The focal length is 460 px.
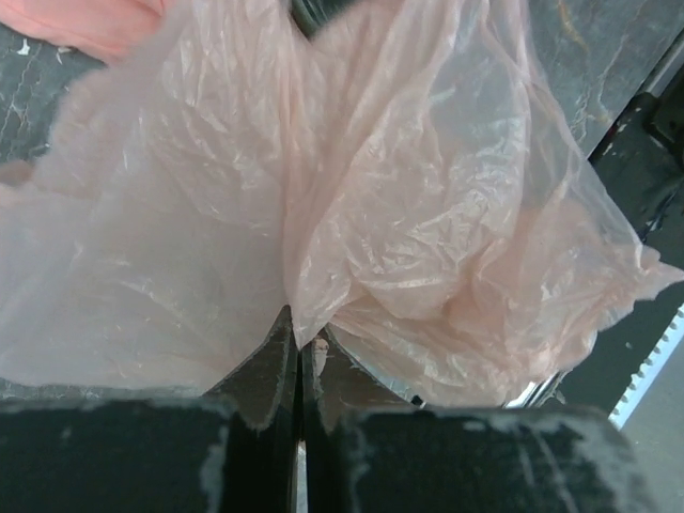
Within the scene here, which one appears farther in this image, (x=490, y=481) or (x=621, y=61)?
(x=621, y=61)

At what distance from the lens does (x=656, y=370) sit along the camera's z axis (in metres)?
0.346

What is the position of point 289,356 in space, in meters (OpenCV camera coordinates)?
(-0.012, 0.022, 0.101)

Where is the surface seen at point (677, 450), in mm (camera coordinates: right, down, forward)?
(239, 139, 346)

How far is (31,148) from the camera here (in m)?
0.285

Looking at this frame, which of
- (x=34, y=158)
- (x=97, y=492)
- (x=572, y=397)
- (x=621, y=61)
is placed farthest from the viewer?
(x=621, y=61)

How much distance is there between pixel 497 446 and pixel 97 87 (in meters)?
0.333

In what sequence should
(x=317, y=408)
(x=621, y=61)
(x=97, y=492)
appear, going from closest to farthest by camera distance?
(x=97, y=492) < (x=317, y=408) < (x=621, y=61)

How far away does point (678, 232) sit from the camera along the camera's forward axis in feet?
1.165

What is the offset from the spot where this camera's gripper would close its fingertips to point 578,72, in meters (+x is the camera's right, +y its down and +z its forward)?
(0.187, -0.155, 0.204)

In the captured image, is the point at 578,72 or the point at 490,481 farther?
the point at 578,72

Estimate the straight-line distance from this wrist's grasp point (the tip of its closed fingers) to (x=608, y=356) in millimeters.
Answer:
282

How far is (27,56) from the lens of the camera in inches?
11.33

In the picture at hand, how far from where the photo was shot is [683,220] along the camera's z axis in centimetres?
35.6

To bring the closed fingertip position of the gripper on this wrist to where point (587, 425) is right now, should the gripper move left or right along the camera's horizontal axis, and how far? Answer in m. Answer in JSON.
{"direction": "right", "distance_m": 0.031}

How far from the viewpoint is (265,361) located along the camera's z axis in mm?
97

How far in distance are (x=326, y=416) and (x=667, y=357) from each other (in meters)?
0.369

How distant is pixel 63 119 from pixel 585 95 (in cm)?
36.7

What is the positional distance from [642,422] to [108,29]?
1.492ft

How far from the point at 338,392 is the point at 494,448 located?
0.051 m

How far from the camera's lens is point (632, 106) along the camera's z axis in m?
0.359

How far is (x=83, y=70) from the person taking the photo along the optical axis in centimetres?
29.3

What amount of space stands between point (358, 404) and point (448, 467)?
0.150 feet

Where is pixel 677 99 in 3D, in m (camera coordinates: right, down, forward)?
(0.246, -0.115, 0.357)

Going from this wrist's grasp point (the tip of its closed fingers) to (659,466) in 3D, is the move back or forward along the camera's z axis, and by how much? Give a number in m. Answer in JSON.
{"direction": "forward", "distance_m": 0.194}

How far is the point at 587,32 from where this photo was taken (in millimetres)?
356

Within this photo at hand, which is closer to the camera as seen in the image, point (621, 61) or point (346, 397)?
point (346, 397)
